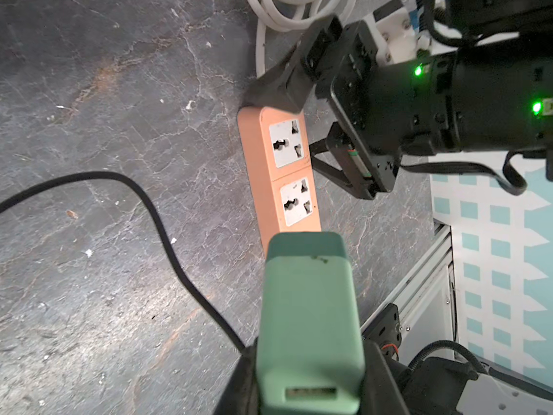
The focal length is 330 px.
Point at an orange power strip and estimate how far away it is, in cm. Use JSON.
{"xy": [273, 133], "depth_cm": 26.1}
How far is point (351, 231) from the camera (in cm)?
39.9
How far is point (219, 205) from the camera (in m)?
0.267
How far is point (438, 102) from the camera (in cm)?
17.7
